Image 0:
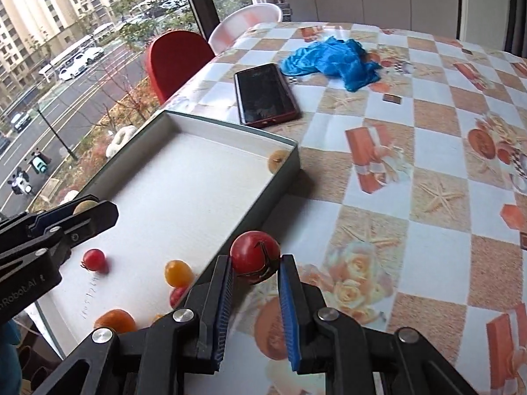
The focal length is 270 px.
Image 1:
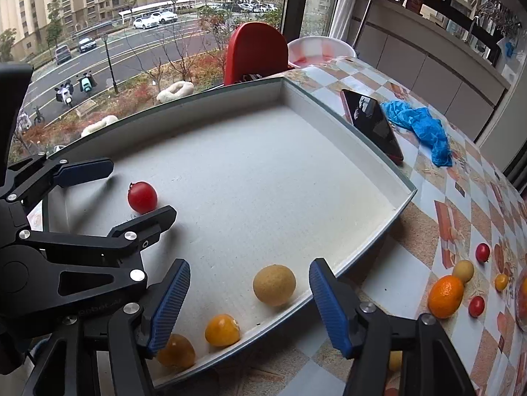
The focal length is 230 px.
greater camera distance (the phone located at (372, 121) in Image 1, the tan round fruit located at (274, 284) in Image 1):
the phone
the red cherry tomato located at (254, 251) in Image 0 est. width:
2.2cm
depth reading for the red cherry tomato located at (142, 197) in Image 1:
15.3cm
